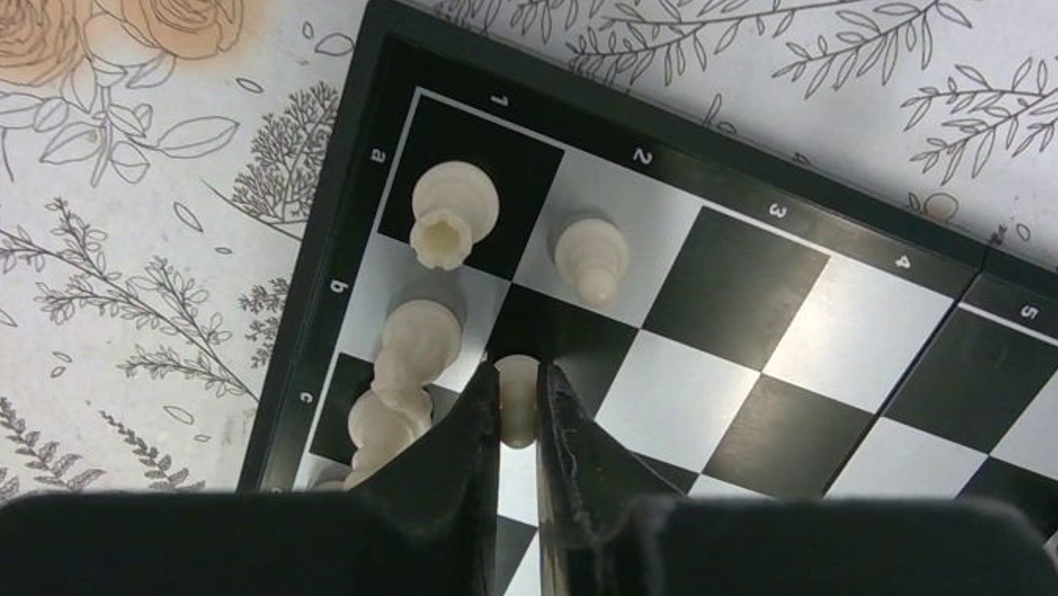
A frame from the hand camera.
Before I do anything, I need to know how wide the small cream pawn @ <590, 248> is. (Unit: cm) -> 1.5
